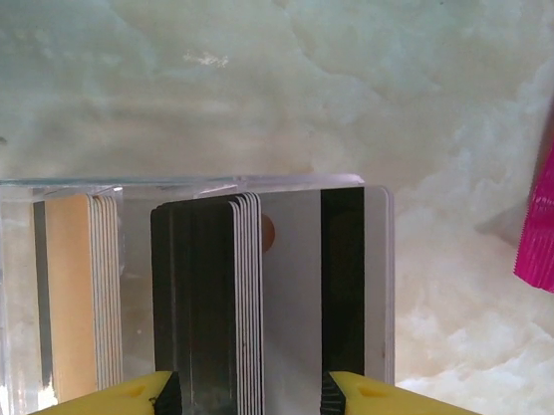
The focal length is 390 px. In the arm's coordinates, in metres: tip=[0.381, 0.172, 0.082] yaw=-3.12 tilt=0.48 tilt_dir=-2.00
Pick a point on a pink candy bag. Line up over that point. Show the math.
Pink candy bag: at (543, 249)
Spot straight below the gripper: (252, 391)
Offset right in the image ≈ 0.151 m
Offset up in the image ≈ 0.030 m
Image right, in the arm's axes = (cos(yaw), sin(yaw)) = (cos(-3.12), sin(-3.12)) = (-1.000, -0.022)
Image up, in the arm's axes = (-sin(yaw), cos(yaw)) = (0.022, -1.000)
Move = offset right * image right + offset up * image up = 0.151 * (-1.000, -0.022) + 0.030 * (0.022, -1.000) = (-0.150, -0.033) m
New position = tip + move = (0.381, 0.172) + (-0.150, -0.033) = (0.231, 0.139) m
Distance to move = sqrt((-0.150)^2 + (-0.033)^2) = 0.154 m
Lined up already (within 0.02 m)? 0.154 >= 0.02, so no
